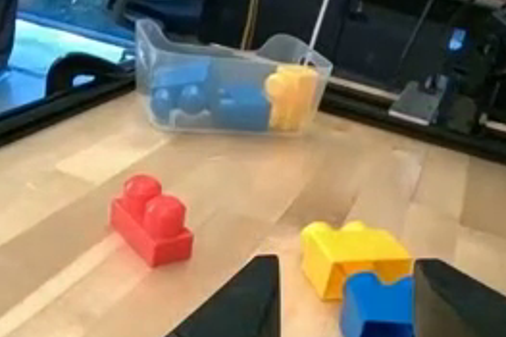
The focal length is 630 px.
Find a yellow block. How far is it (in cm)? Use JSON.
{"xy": [360, 249], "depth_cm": 42.1}
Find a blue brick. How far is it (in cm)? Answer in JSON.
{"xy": [378, 307], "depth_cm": 36.7}
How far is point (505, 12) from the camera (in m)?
0.681
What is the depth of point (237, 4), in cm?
244.8
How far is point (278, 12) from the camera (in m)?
3.171
